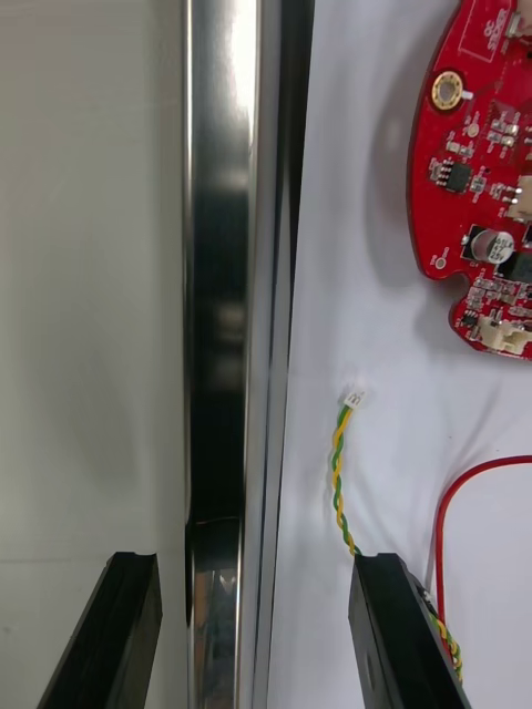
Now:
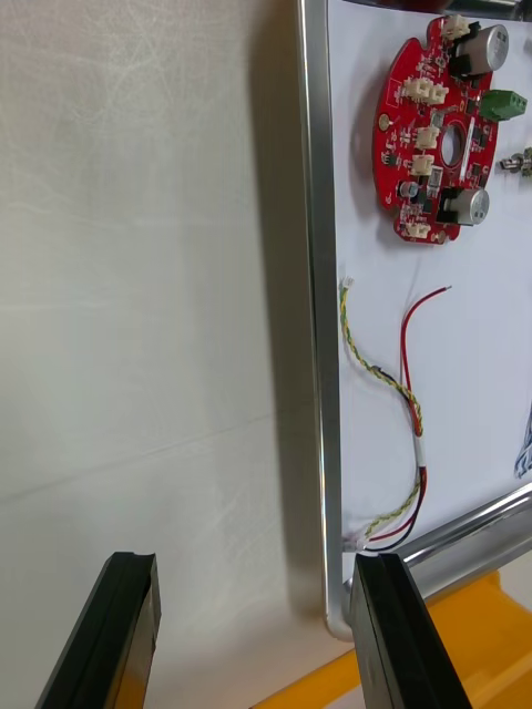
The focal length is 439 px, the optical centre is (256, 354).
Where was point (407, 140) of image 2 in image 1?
moved
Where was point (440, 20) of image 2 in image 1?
out of view
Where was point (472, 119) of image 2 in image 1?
out of view
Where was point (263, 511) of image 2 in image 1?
out of view
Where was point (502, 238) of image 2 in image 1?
out of view
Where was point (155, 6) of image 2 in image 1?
out of view
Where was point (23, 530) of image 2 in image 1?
out of view
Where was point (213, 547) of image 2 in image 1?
out of view
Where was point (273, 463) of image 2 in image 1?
out of view
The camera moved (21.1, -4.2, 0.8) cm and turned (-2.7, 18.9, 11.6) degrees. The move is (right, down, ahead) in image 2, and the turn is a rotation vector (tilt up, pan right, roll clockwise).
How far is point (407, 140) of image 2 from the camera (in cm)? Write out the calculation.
Match in image 1: it moved, so can't triangulate
Estimated depth ~ 17.5 cm
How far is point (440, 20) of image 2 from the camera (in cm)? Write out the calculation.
Match in image 1: out of view, so can't triangulate
Estimated depth ~ 16.9 cm
